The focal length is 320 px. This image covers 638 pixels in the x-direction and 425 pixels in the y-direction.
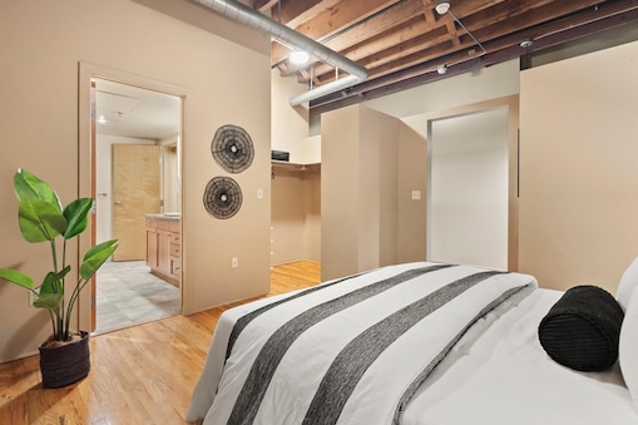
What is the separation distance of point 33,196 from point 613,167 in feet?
13.7

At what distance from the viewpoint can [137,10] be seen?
2655 millimetres

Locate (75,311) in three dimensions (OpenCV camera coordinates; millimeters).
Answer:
(-1923, 776, 2504)

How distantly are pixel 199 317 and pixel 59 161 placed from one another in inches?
69.7

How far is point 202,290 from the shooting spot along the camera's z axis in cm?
324

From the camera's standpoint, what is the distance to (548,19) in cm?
342

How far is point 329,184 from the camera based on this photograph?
443cm

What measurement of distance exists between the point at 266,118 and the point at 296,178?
2.22 metres

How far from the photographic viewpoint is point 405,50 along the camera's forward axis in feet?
13.6

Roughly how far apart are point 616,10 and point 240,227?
435 cm

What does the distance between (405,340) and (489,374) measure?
25 centimetres

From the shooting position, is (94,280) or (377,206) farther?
(377,206)

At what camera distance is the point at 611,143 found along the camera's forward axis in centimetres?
272

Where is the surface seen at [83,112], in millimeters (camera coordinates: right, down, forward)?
(-1859, -791, 2429)

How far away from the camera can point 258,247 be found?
12.3 ft

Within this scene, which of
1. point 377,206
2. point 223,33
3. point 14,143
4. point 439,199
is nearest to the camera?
point 14,143

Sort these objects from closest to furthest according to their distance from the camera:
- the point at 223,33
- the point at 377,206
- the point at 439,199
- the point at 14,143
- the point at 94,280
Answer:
the point at 14,143, the point at 94,280, the point at 223,33, the point at 377,206, the point at 439,199

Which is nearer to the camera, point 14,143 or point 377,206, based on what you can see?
point 14,143

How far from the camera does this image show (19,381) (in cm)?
199

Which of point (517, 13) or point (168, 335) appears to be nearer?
point (168, 335)

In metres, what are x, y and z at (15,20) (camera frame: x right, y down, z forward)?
(-2.14, -1.35, 2.12)

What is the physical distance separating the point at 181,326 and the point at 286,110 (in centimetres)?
393

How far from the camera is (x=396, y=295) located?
5.20ft
